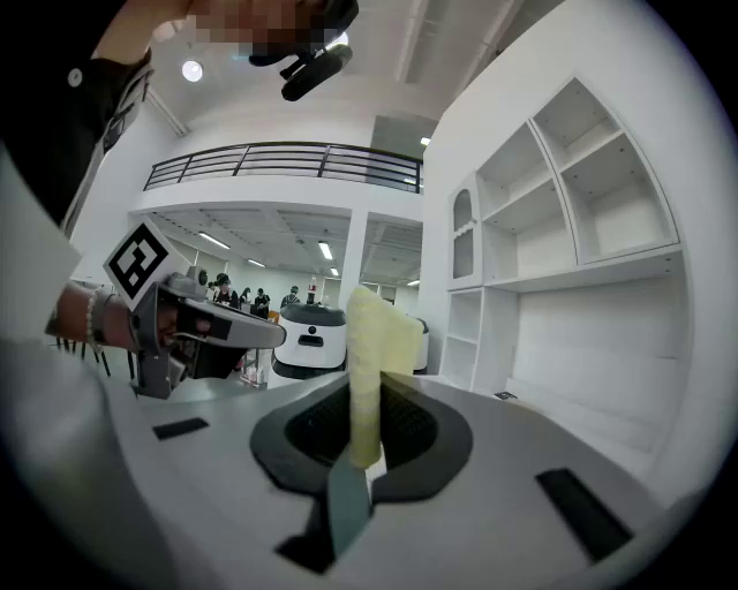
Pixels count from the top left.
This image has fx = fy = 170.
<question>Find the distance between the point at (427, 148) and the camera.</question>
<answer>About 7.5 feet.</answer>
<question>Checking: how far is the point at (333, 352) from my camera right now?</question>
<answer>About 3.7 feet.</answer>
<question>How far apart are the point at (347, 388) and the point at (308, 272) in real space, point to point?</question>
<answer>About 14.5 feet.</answer>
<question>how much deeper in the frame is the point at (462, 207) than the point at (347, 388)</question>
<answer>About 2.6 feet.</answer>
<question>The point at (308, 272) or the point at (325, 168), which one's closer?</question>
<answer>The point at (325, 168).</answer>
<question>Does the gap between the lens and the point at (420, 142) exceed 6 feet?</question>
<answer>Yes.</answer>
